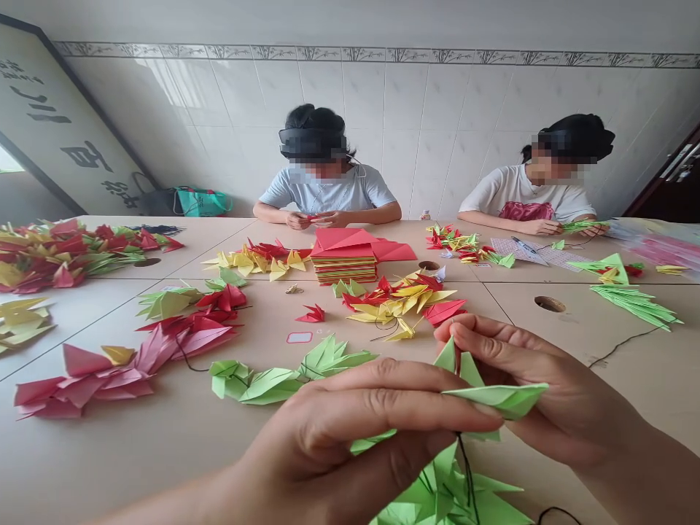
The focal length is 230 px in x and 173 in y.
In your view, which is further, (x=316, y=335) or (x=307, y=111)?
(x=307, y=111)

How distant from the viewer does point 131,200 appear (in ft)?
6.507

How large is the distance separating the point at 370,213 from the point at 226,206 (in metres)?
1.671

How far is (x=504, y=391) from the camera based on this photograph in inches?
2.92

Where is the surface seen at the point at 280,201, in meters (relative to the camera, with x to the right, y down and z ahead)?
(-0.281, -0.332, 0.994)

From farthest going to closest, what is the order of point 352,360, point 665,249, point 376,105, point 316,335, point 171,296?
point 376,105, point 665,249, point 171,296, point 316,335, point 352,360

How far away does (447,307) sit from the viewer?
1.276 ft

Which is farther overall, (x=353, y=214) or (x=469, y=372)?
(x=353, y=214)

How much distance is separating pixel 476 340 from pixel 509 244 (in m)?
0.708

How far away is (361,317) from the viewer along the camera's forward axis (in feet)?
1.287

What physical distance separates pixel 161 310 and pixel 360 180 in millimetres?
802

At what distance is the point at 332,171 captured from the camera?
786 mm

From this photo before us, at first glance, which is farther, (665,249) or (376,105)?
(376,105)

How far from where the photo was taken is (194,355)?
1.203 feet

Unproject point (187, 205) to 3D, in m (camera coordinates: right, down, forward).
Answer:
(-1.250, -0.590, 1.976)

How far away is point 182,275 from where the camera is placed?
2.026 ft

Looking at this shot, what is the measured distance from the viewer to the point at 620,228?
709 millimetres

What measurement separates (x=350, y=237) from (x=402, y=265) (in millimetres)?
167

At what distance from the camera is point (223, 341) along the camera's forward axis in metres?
0.378

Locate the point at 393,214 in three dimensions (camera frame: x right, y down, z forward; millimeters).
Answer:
(177, -251, 890)

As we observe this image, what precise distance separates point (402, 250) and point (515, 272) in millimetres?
300

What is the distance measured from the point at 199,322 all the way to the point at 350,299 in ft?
0.799

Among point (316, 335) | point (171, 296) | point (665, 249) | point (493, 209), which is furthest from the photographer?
point (493, 209)
